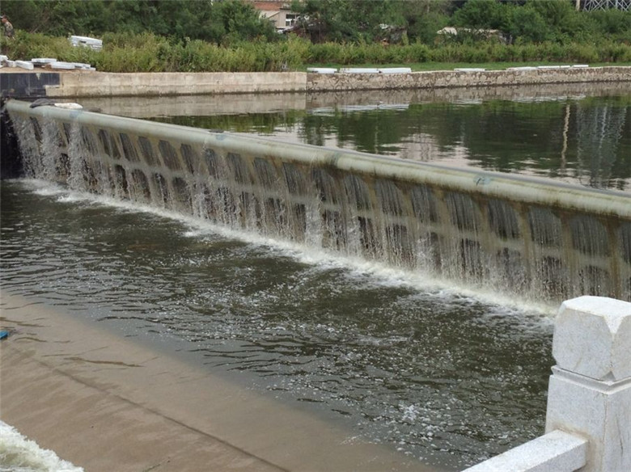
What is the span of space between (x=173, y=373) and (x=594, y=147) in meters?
13.3

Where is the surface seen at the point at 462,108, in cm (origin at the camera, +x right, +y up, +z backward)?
(469, 407, -2867)

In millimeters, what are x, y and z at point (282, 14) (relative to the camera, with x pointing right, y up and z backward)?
(-2480, 16806, -67875)

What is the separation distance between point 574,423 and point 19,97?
18.5 metres

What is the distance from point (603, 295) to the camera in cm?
953

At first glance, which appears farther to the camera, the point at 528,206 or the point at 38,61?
the point at 38,61

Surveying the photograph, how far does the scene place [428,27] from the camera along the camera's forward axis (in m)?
50.5

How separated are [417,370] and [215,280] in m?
3.67

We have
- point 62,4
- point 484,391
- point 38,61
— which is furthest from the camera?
point 62,4

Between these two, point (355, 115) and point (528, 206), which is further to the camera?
point (355, 115)

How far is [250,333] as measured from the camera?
9.23 metres

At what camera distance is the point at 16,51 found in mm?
28250

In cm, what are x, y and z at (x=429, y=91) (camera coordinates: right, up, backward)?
(472, 596, -3700)

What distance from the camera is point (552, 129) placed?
73.5ft

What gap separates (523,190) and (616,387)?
5653mm

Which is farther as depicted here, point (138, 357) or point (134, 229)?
point (134, 229)

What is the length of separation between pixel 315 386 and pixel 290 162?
18.1 ft

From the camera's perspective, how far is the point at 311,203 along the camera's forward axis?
1275 centimetres

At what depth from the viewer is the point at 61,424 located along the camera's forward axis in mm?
7129

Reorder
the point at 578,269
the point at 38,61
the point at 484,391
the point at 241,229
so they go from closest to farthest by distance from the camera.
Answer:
the point at 484,391 < the point at 578,269 < the point at 241,229 < the point at 38,61

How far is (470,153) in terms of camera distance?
17406 mm

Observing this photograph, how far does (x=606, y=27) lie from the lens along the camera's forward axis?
61.0 metres

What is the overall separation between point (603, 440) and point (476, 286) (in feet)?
20.3
